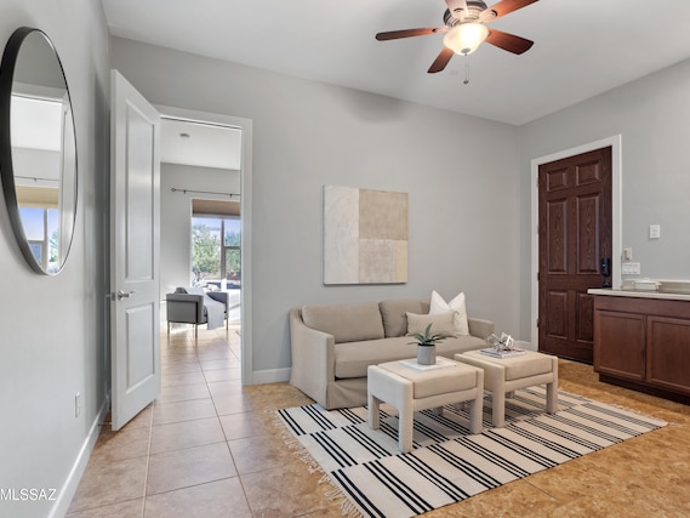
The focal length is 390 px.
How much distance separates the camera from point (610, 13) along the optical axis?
2888 mm

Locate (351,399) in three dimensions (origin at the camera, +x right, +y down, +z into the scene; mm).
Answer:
(46, 1084, 3046)

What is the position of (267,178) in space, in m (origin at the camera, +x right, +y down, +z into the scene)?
(-0.73, -0.76, 3.71)

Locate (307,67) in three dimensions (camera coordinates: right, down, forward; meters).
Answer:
(-0.35, -1.79, 3.68)

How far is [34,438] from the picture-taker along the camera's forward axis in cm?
143

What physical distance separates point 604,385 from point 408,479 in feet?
8.61

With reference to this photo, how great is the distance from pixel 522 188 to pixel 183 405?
15.2 feet

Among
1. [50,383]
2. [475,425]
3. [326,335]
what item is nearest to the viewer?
[50,383]

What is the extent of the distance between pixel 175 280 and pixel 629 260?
699 cm

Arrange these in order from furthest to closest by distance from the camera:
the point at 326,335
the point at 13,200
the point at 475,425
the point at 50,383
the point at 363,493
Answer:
the point at 326,335
the point at 475,425
the point at 363,493
the point at 50,383
the point at 13,200

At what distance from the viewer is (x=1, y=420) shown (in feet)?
3.83

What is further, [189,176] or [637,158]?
[189,176]

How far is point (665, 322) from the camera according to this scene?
10.6 ft

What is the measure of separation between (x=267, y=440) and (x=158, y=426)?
82 cm

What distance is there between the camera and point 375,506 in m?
1.80

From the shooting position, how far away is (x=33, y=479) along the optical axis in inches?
55.6

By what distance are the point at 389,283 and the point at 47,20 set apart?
3.44m

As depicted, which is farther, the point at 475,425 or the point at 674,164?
the point at 674,164

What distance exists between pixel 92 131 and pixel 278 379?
2.50m

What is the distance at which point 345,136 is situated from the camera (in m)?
4.09

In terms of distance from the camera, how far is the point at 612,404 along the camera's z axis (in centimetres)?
314

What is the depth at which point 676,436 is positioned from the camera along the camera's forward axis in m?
2.56

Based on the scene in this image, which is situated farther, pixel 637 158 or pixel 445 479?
pixel 637 158
